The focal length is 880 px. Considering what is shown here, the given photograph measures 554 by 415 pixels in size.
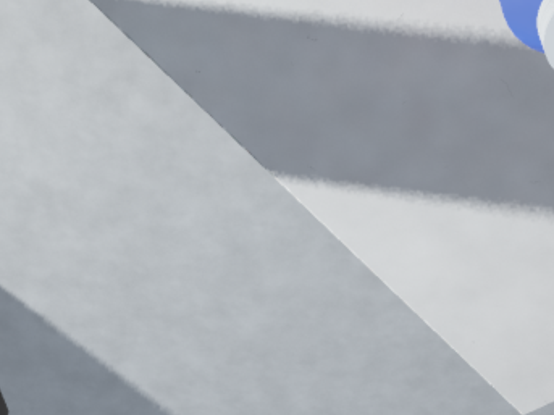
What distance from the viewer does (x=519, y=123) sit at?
39.5cm

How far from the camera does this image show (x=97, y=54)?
1367mm

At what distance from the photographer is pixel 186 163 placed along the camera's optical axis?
4.845 ft

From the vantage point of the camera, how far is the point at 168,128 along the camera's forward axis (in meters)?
1.437

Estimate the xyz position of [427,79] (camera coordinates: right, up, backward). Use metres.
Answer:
(0.066, 0.056, -0.386)

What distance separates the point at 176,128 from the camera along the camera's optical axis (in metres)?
1.436

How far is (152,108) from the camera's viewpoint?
4.651 ft

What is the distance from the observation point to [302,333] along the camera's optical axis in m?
1.699

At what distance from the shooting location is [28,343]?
1.771 m

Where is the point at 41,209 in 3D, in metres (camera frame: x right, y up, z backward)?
(-0.407, -0.004, -1.559)

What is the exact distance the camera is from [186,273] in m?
1.626
